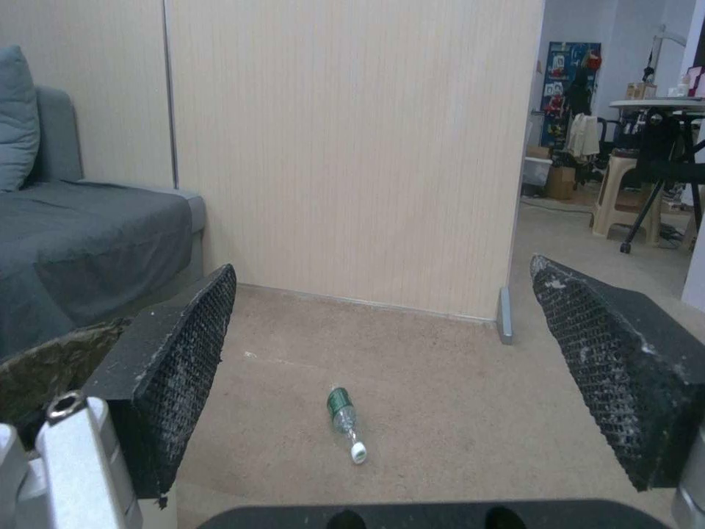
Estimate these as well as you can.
Operator: I'd like the distance from the camera to the spot at (544,444). (Unit: inches) Leave out the unit.
Robot: 31.1
Operator: Distance, the green bottle at pixel (345,423) to the spot at (544,444)? (Unit: inches) Leave out the unit.
Robot: 17.5
Operator: Depth ordering question: the green bottle at pixel (345,423) in front of the spot at (277,45) relative to the camera? (Y/N)
Robot: Y
Operator: How far away does the spot at (341,129) sit from the point where this was shot? (Unit: inches) Leave out the unit.
Robot: 46.3
Operator: Ranking the spot at (150,93) and the spot at (405,67) by distance from the camera, which comes out farther?
Robot: spot at (150,93)
Operator: Along the viewing direction, how far away is the spot at (438,224)? (Unit: inches) Leave out the unit.
Robot: 46.6
